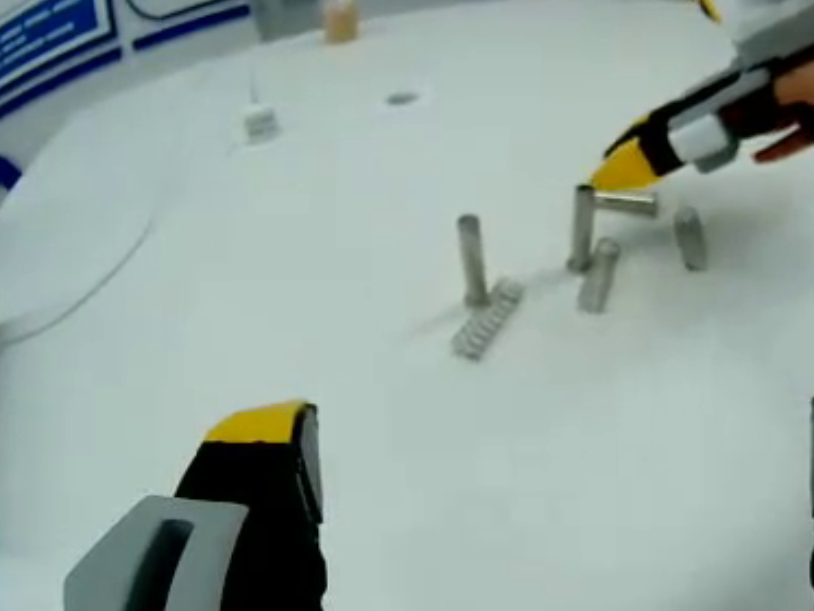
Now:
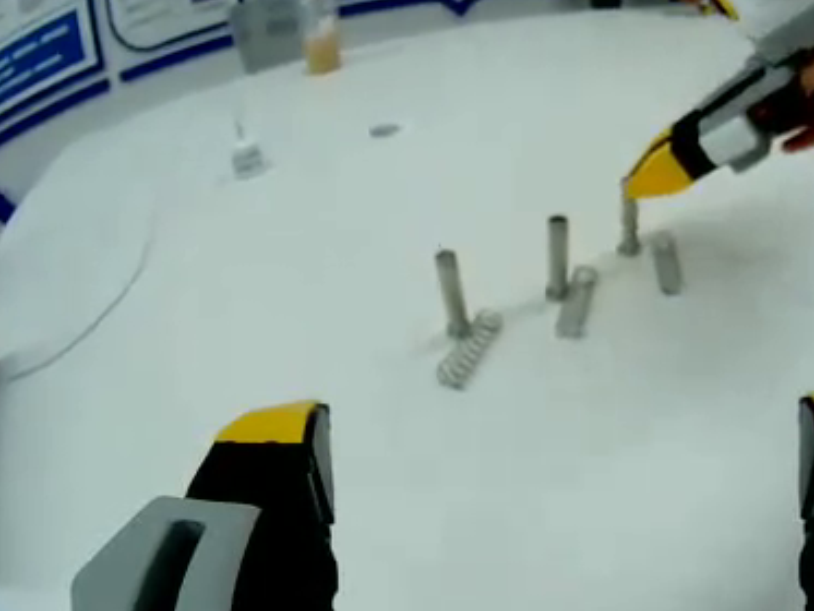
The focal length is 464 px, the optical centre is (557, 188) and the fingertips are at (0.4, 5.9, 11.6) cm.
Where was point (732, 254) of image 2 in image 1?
[756, 234]
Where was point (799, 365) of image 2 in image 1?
out of view
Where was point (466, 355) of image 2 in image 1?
[484, 325]
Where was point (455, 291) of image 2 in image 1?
[475, 258]
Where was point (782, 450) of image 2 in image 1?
[794, 444]
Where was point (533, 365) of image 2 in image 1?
[551, 339]
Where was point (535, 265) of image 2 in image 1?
[559, 233]
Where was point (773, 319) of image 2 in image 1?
[793, 306]
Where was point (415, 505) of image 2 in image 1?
[424, 483]
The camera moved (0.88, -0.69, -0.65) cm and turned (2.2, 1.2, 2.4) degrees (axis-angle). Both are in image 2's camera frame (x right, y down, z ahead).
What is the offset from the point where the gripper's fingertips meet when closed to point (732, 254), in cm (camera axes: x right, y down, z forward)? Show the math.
In image 1: (756, 234)
Lens distortion: too large to triangulate
Estimated depth ≈ 32.7 cm
Right of the camera ≈ 13.1 cm
Down from the camera ≈ 4.9 cm
Offset = (right, down, depth) − fingertips = (13.1, 4.9, 32.7) − (0.4, 5.9, 11.6) = (12.7, -1.0, 21.1) cm
Between the fingers? no
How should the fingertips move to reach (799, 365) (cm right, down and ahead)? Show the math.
In image 1: out of view, so can't triangulate
Estimated depth ≈ 23.2 cm
Right of the camera ≈ 14.3 cm
Down from the camera ≈ 10.4 cm
Offset = (right, down, depth) − fingertips = (14.3, 10.4, 23.2) − (0.4, 5.9, 11.6) = (13.9, 4.5, 11.6) cm
Between the fingers? no
